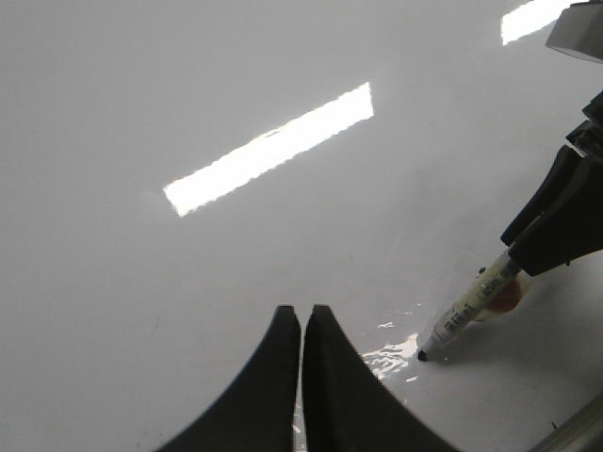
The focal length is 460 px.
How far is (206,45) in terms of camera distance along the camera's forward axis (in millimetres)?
429

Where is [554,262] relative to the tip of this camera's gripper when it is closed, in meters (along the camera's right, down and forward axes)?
(0.146, -0.001, 0.155)

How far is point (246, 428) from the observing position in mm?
64

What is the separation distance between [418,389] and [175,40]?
0.357 m

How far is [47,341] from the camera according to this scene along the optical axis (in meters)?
0.313

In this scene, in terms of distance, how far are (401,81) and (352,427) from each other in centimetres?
40.6

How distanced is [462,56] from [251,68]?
20.4cm

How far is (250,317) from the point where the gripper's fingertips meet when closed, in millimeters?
224

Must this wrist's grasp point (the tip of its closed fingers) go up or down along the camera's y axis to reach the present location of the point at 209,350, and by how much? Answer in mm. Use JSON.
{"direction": "down", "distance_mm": 66}

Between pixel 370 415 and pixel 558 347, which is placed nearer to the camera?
pixel 370 415

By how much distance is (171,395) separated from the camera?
0.307 metres

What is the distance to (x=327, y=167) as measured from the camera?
0.389 m

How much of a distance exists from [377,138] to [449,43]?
0.451ft

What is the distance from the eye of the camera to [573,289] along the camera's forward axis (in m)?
0.363

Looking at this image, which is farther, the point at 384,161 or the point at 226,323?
the point at 384,161

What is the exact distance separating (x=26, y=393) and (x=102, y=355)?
0.049 m

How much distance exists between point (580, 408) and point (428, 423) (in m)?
0.110

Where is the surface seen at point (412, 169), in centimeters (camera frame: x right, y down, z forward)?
(9.4, -3.2, 39.5)

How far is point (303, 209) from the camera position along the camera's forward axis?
0.371m

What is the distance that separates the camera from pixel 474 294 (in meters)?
0.301

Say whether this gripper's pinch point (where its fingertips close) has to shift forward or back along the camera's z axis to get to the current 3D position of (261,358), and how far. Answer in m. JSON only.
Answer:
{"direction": "back", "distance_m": 0.030}

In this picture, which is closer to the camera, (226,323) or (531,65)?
(226,323)

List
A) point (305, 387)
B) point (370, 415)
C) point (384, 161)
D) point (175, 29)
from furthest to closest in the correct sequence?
point (175, 29) > point (384, 161) > point (305, 387) > point (370, 415)

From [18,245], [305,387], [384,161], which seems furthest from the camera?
[384,161]

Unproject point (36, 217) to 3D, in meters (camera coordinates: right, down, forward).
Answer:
(-0.197, 0.007, 0.348)

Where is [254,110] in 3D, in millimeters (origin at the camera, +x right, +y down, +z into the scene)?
(-41, -85, 406)

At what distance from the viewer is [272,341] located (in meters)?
0.092
